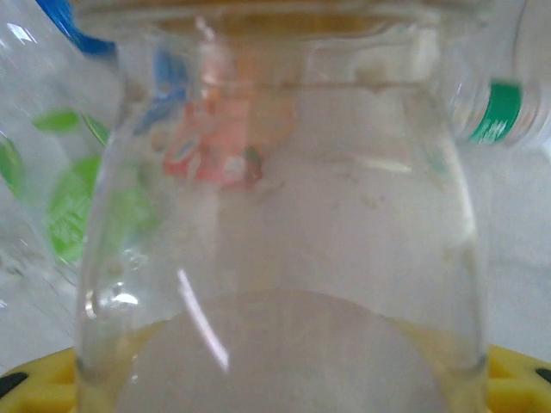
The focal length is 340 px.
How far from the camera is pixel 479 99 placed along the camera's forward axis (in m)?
0.188

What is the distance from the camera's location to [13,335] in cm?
23.8

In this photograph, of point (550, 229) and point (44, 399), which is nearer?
point (44, 399)

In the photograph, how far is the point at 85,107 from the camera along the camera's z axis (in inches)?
9.36

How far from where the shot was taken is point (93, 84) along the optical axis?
0.779 feet

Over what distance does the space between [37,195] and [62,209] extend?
16 millimetres

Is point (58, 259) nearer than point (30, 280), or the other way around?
point (58, 259)

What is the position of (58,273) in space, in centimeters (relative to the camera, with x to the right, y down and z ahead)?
(-15.0, 4.6, 23.6)

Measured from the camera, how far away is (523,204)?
0.775 ft

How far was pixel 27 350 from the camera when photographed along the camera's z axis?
0.238 m

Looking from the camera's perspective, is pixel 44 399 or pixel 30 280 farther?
pixel 30 280

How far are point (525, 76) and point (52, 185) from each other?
12.18 inches

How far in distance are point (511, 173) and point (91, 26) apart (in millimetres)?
304

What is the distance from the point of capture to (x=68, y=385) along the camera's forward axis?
6.0 centimetres

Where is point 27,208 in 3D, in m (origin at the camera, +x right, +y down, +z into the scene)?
(-0.134, 0.000, 0.183)

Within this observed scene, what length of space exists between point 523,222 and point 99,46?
0.309 meters

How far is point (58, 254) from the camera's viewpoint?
0.182 meters

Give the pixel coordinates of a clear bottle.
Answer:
(276,214)
